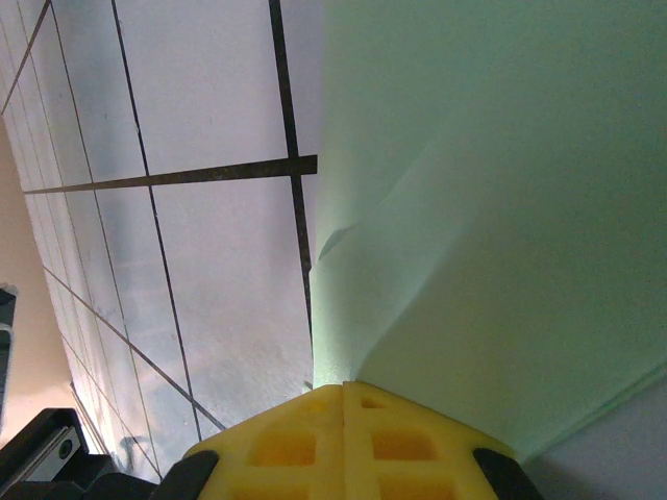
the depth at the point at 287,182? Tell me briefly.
About 9.6 centimeters from the camera.
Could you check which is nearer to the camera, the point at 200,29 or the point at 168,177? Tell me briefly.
The point at 200,29, by the look of it.
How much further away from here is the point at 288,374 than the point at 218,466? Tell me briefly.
Something like 5.6 centimeters.
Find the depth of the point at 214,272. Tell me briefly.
Approximately 13.7 centimeters.
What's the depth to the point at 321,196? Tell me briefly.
Somewhere near 8.7 centimeters.
